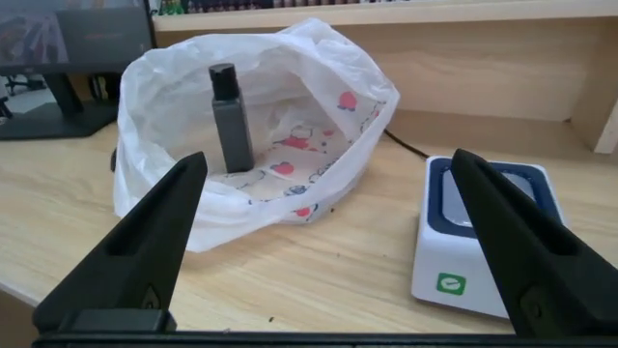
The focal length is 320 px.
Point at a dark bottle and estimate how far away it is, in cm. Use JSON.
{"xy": [231, 122], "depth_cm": 38.5}
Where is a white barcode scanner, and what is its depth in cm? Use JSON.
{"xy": [448, 256], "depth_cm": 21.6}
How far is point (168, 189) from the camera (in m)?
0.098
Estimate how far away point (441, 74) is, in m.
0.517
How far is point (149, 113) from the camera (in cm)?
38.0
